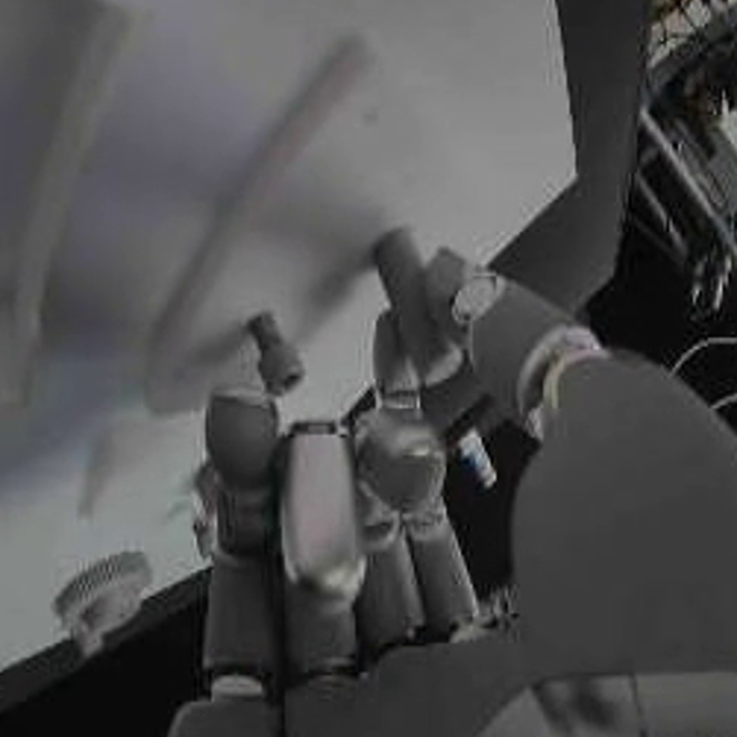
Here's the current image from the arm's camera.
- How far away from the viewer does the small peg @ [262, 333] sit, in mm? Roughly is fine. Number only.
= 128
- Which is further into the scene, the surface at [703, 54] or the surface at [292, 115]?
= surface at [703, 54]
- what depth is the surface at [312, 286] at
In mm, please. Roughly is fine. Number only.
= 139
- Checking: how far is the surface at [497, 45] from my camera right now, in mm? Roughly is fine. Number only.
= 100
